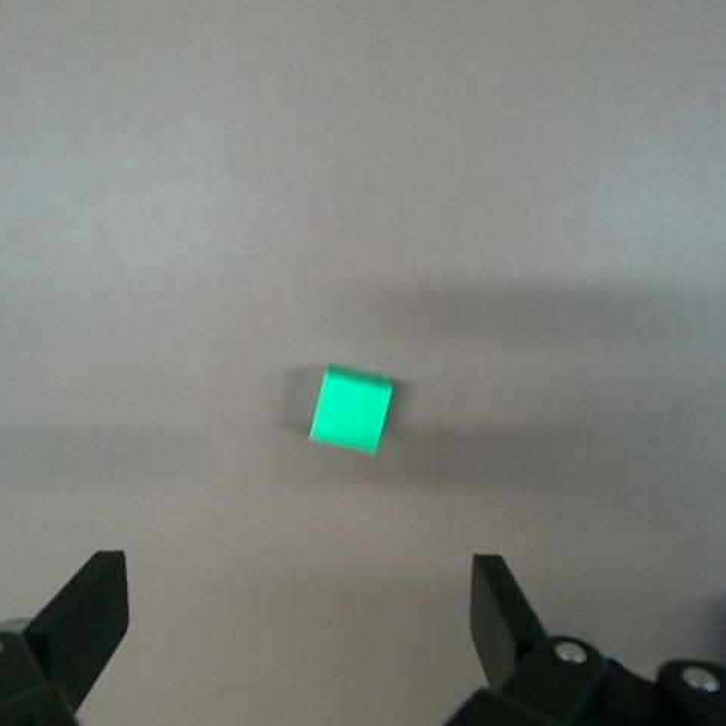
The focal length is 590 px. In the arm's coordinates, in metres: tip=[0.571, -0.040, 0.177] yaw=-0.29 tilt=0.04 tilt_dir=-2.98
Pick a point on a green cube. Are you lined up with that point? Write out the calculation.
Green cube: at (351, 409)
Going straight down, the gripper lands at: (329, 451)
Offset right in the picture ≈ 0.012 m
Offset up in the picture ≈ 0.029 m
Picture right, in the arm's axes = (cos(yaw), sin(yaw)) = (cos(-0.29), sin(-0.29)) = (0.958, -0.286)
Picture up, in the arm's axes = (-sin(yaw), cos(yaw)) = (0.286, 0.958)
Move = offset right × picture right + offset up × picture up = 0.012 × (0.958, -0.286) + 0.029 × (0.286, 0.958) = (0.020, 0.024) m
Target = tip + move = (0.571, -0.040) + (0.020, 0.024) = (0.591, -0.016) m
Length of the move = √(0.020² + 0.024²) = 0.031 m
Lined up (within 0.02 m)? 0.031 ≥ 0.02, so no
